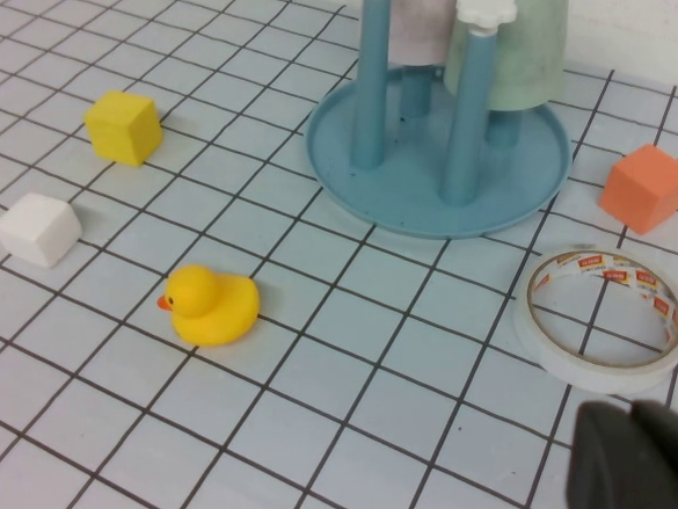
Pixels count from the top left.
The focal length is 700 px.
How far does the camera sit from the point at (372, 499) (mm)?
299 millimetres

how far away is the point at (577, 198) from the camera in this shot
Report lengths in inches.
16.1 inches

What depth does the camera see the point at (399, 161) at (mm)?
427 millimetres

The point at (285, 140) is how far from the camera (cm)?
45.1 centimetres

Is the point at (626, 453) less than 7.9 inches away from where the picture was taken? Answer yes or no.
Yes

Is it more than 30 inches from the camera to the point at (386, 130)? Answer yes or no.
No

